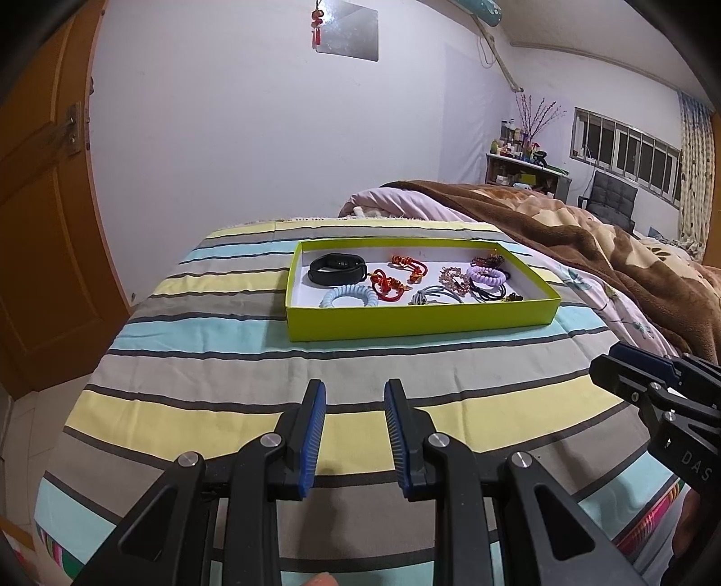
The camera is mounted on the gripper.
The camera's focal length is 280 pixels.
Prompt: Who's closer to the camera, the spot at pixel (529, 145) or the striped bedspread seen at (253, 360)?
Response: Should be the striped bedspread seen at (253, 360).

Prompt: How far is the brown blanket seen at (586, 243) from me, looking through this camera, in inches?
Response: Approximately 22.2 in.

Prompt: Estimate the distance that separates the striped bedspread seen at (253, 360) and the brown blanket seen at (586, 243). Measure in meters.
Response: Roughly 0.845 m.

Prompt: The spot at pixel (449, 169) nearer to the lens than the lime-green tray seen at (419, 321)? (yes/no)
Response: No

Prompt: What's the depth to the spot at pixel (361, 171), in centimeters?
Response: Roughly 143.8 cm.

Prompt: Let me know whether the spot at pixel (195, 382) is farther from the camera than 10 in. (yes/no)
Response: No

